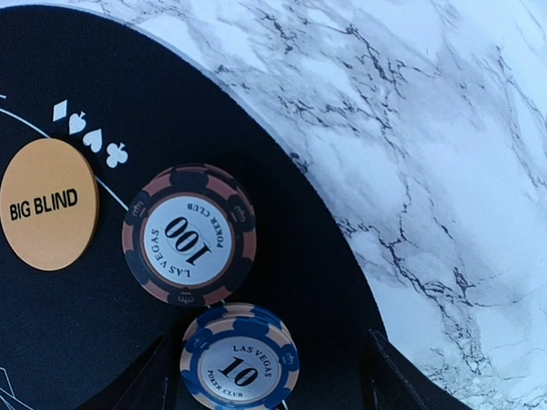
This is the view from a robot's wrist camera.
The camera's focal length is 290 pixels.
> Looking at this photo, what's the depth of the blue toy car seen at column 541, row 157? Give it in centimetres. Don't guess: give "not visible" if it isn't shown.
not visible
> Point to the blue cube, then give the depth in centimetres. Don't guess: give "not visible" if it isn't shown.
not visible
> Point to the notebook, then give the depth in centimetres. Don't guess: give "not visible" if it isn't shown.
not visible
